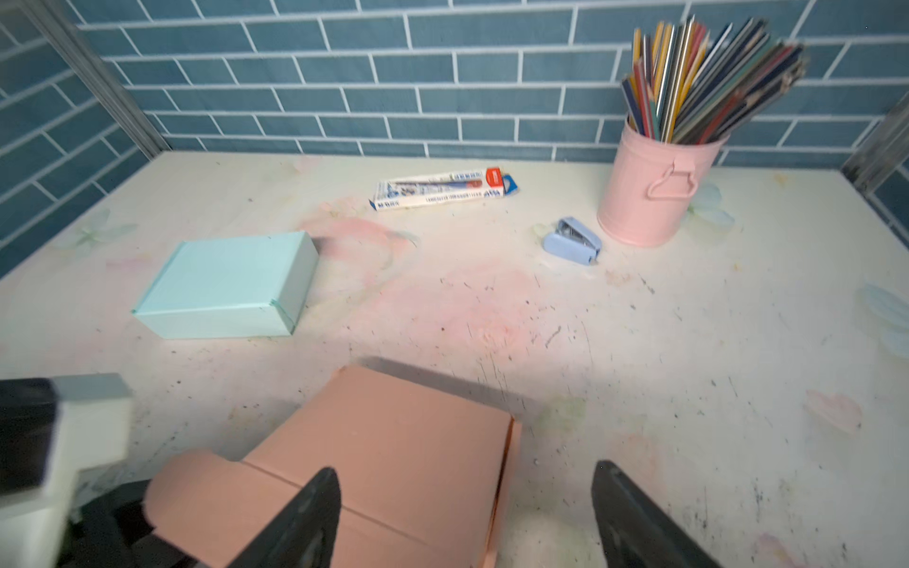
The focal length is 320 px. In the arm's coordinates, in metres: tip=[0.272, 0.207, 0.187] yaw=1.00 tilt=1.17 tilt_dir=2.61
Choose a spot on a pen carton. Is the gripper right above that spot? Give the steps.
Pen carton: at (481, 184)
Where the gripper would land: (479, 525)
Gap right in the image ≈ 0.018 m
Gap up in the image ≈ 0.383 m
Image right, in the arm's axes = (cos(yaw), sin(yaw)) = (cos(1.00), sin(1.00)) = (0.540, 0.841)
Image up, in the arm's axes = (-sin(yaw), cos(yaw)) = (-0.841, 0.540)
Move = gap right × image right + gap up × image up = 0.018 × (0.540, 0.841) + 0.383 × (-0.841, 0.540) = (-0.312, 0.222) m
Goal = tip + move = (0.272, 0.207) + (-0.312, 0.222) = (-0.040, 0.429) m
Distance to move = √((-0.312)² + 0.222²) = 0.383 m
Lined up (within 0.02 m)? 0.383 ≥ 0.02, so no
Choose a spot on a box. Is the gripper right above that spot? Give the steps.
Box: at (228, 287)
Where the gripper would land: (479, 525)
Gap right in the image ≈ -0.255 m
Gap up in the image ≈ 0.202 m
Image right, in the arm's axes = (cos(yaw), sin(yaw)) = (cos(1.00), sin(1.00)) = (0.540, 0.841)
Image up, in the arm's axes = (-sin(yaw), cos(yaw)) = (-0.841, 0.540)
Move = gap right × image right + gap up × image up = -0.255 × (0.540, 0.841) + 0.202 × (-0.841, 0.540) = (-0.308, -0.105) m
Goal = tip + move = (0.272, 0.207) + (-0.308, -0.105) = (-0.036, 0.102) m
Distance to move = √((-0.308)² + (-0.105)²) = 0.325 m
Lined up (within 0.02 m)? 0.325 ≥ 0.02, so no
